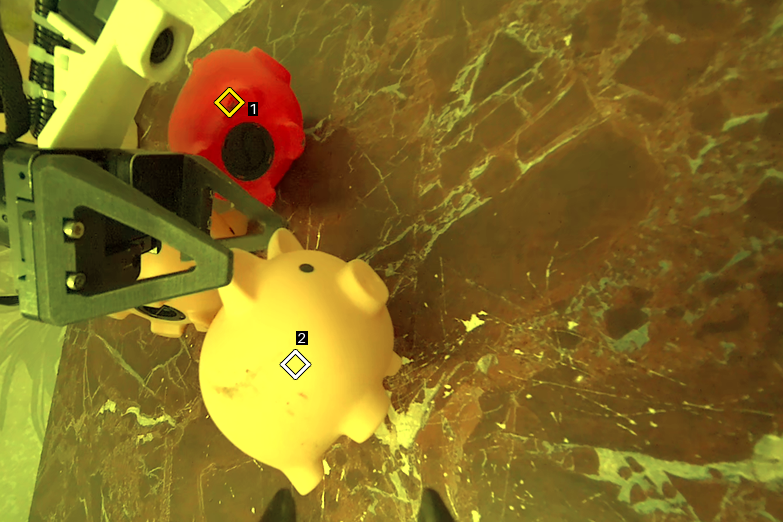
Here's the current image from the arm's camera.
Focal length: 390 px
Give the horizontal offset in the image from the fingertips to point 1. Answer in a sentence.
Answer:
The lateral shift required before the jaws line up with point 1 is 9.2 centimetres left.
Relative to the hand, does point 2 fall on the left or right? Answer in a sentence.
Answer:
Horizontally, point 2 is offset from the gripper to the left.
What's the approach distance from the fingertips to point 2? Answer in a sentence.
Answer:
In the gripper's forward direction, the gap from the tips to point 2 measures 8.3 centimetres.
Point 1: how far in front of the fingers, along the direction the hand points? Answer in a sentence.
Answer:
Only counting the approach direction, point 1 is forward of the fingertip plane by 24.8 centimetres.
